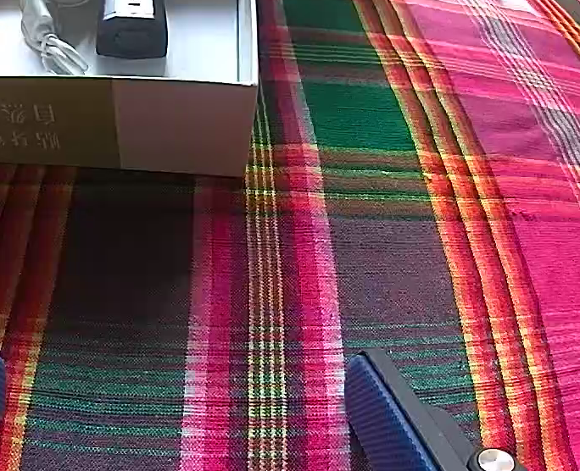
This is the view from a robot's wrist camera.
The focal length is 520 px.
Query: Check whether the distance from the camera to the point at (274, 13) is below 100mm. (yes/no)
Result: no
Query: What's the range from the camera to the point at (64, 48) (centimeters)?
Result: 16.2cm
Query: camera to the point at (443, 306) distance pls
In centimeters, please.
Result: 14.4cm
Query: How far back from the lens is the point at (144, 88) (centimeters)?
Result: 12.6cm
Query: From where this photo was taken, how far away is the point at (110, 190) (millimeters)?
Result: 147mm
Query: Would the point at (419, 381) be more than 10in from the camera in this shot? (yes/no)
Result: no
